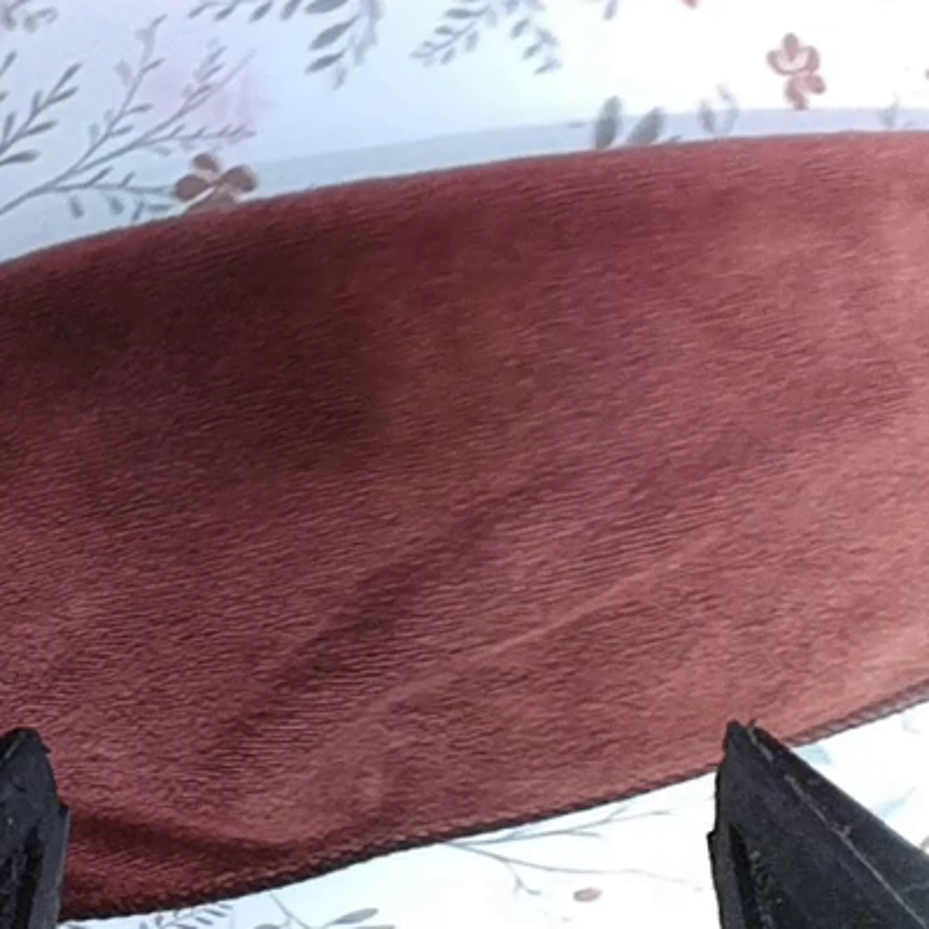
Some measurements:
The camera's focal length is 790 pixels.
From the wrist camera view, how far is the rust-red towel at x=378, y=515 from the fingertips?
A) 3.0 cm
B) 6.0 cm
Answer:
B
